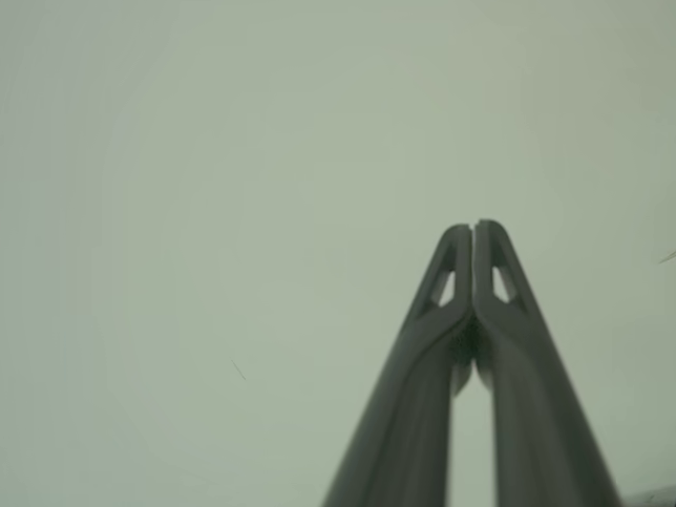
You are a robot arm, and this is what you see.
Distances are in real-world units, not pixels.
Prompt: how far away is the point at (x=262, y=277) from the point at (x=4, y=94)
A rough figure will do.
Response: 32 centimetres.

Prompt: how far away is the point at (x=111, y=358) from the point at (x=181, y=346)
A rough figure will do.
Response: 10 centimetres.

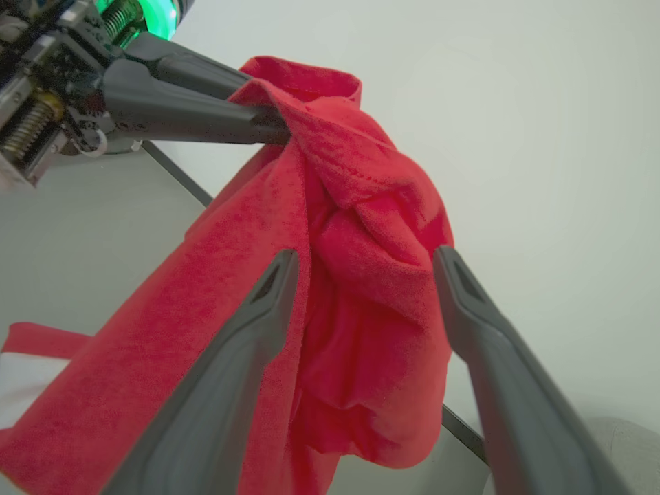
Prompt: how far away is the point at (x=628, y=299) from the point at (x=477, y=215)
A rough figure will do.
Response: 21 centimetres.

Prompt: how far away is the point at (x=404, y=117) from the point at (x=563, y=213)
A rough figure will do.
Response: 26 centimetres.

